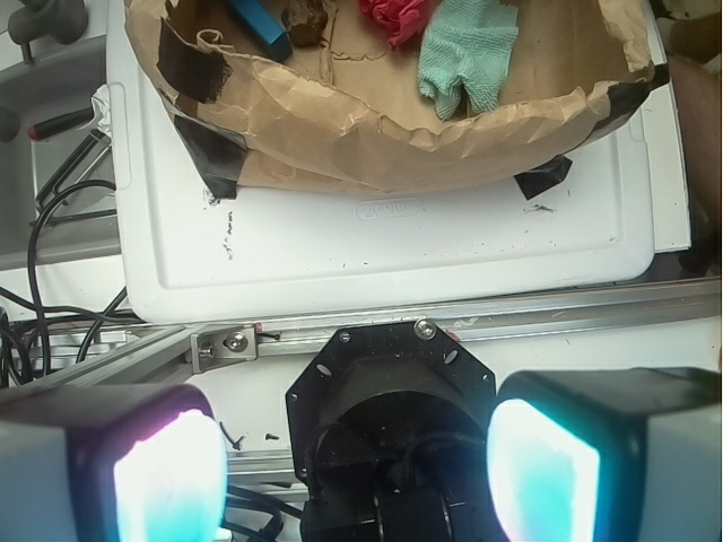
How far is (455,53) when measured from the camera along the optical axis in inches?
8.31

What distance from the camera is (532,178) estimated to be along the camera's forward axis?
0.24m

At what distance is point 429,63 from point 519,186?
0.10 meters

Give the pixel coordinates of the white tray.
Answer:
(384, 243)

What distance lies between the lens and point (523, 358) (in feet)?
0.85

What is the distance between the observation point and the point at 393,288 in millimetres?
254

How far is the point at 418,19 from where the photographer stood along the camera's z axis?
0.708ft

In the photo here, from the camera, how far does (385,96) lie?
23.5 centimetres

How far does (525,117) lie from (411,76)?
0.366 ft

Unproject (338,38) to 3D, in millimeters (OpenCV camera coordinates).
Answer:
(-3, -154, 235)

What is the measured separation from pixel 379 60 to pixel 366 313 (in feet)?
0.55

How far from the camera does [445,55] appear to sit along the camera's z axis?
214 mm

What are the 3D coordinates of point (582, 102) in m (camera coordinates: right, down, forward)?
(0.098, -0.072, 0.145)

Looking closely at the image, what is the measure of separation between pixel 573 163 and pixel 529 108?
0.447 ft

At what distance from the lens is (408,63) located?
0.769 feet
